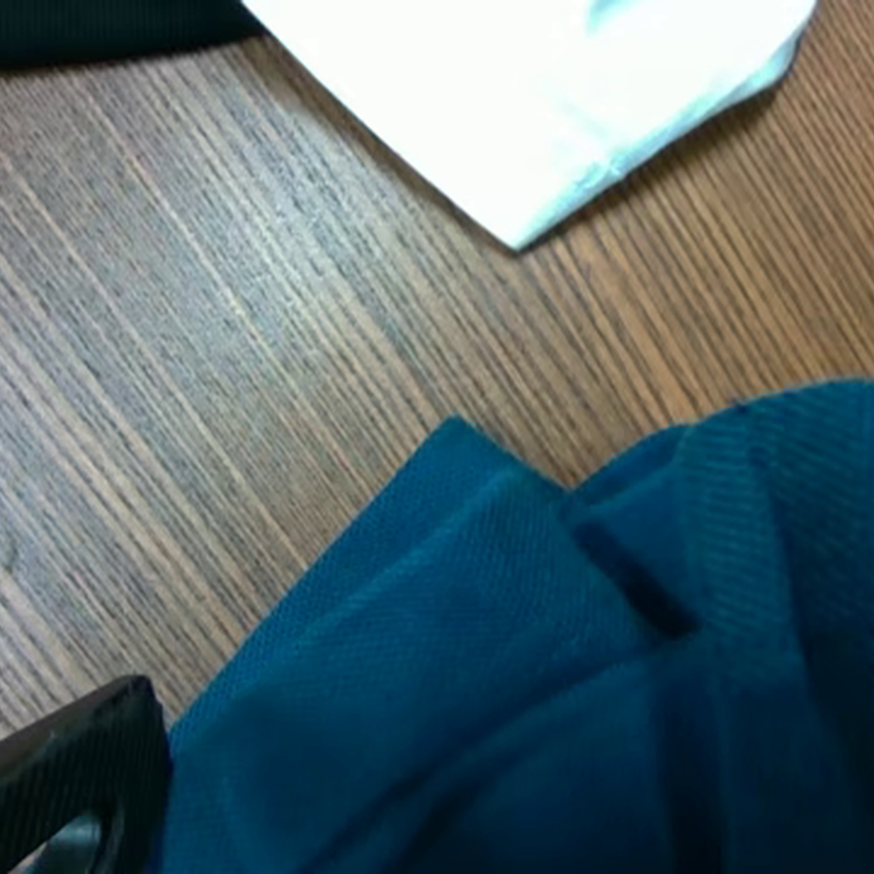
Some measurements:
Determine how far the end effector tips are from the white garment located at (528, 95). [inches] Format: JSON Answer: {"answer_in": 3.7}
